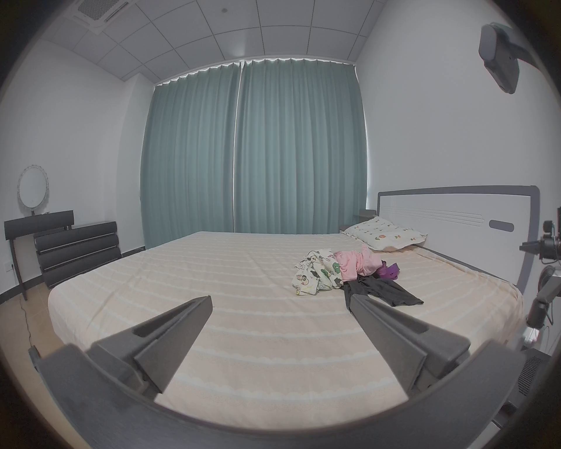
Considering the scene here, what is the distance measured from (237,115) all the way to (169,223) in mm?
1805

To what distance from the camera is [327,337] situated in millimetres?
303

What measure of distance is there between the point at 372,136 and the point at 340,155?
471 mm

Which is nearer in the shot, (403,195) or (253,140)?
(403,195)

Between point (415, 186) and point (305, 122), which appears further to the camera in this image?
point (305, 122)

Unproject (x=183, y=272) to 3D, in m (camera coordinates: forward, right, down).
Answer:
(0.606, -0.443, 0.218)

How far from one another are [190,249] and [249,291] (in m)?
0.650

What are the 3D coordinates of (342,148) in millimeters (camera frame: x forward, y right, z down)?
(1727, 799, -961)

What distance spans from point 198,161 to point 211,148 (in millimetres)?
257

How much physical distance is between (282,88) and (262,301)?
2376mm

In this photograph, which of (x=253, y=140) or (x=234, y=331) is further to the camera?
(x=253, y=140)

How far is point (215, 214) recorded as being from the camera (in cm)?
190.2

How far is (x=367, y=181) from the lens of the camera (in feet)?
5.737

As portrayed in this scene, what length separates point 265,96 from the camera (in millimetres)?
1639

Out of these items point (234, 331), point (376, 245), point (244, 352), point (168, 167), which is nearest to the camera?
point (244, 352)

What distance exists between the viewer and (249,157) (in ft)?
5.831

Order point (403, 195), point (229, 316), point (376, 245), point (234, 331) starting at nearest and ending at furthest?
point (234, 331)
point (229, 316)
point (376, 245)
point (403, 195)

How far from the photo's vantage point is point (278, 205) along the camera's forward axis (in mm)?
1858

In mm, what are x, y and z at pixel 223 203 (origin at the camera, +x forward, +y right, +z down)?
(1866, -722, -267)

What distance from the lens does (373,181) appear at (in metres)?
1.596

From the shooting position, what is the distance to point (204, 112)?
1.684 m

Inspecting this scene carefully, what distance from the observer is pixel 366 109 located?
4.992ft

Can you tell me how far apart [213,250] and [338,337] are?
34.81 inches
